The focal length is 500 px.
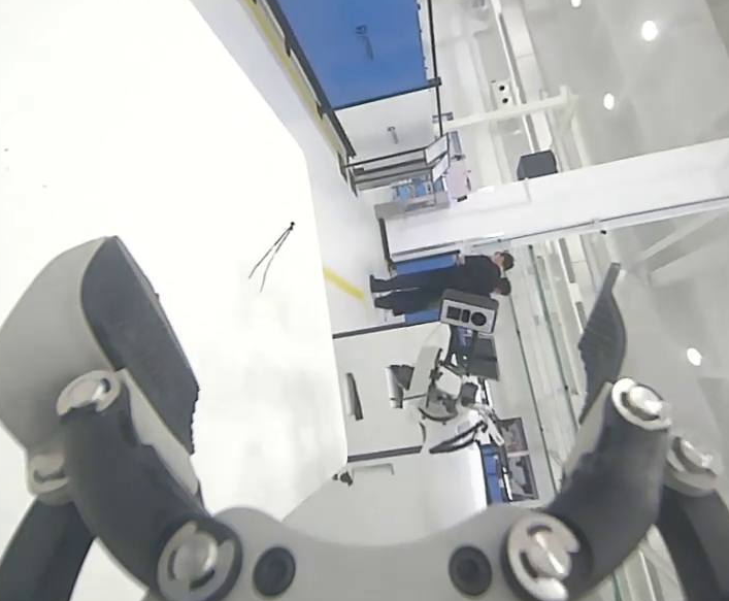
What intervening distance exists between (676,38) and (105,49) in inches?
190.31

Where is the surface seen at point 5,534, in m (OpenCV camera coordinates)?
(-0.170, 0.109, 0.235)

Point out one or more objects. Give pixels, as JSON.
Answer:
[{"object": "distant zip tie", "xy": [268, 258]}]

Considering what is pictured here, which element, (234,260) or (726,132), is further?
(726,132)

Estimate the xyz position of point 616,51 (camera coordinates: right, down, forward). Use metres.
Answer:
(2.581, -2.554, 4.427)

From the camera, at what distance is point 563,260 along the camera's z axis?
5.355 metres

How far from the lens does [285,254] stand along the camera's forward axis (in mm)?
692

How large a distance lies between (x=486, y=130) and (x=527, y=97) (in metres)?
0.670

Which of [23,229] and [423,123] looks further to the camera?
[423,123]

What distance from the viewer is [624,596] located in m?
4.938

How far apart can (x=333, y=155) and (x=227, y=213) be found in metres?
3.362

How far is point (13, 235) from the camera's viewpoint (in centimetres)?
25.2

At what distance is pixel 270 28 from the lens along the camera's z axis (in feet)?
7.936

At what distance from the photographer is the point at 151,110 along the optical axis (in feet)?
1.284

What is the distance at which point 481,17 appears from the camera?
17.741 ft

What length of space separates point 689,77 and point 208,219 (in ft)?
15.222

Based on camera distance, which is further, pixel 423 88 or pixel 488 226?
pixel 488 226

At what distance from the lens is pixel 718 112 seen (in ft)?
11.452
